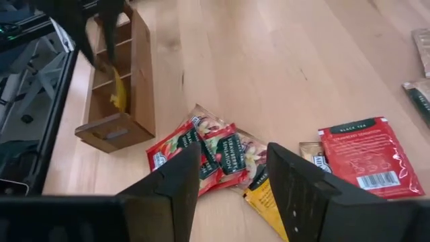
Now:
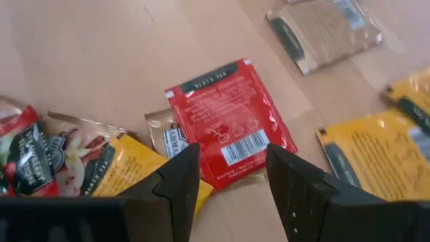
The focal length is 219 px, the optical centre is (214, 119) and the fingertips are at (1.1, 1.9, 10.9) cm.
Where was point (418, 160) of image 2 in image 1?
out of view
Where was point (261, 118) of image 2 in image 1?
[393, 162]
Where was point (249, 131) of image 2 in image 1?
[382, 170]
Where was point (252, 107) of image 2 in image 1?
[385, 153]
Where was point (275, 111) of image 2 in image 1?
[405, 159]
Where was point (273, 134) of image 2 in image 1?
[403, 176]
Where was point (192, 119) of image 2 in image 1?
[336, 152]
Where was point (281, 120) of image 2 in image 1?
[410, 167]
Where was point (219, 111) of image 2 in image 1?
[358, 151]
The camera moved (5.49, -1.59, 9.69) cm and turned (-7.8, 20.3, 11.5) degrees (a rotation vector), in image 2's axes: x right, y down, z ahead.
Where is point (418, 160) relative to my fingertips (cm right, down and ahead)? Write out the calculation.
Same point in image 1: out of view, so can't triangulate
Depth ≈ 13.5 cm
Right of the camera ≈ 12.8 cm
Down from the camera ≈ 2.5 cm
Offset = (right, down, depth) - fingertips = (12.8, 2.5, 13.5) - (1.1, 1.9, 10.9) = (11.7, 0.6, 2.6) cm
Between the fingers? no
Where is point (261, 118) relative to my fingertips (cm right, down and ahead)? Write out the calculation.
Same point in image 1: (393, 162)
Lens distortion: small, but there's too little parallax to triangulate reliably
Depth ≈ 14.6 cm
Right of the camera = (x - centre x) · depth / focal length = (261 - 214) · 14.6 / 219 = 3.1 cm
Down from the camera = (y - centre y) · depth / focal length = (118 - 119) · 14.6 / 219 = -0.1 cm
Offset = (right, down, depth) - fingertips = (3.1, -0.1, 14.6) - (1.1, 1.9, 10.9) = (2.0, -2.0, 3.7) cm
Between the fingers? no
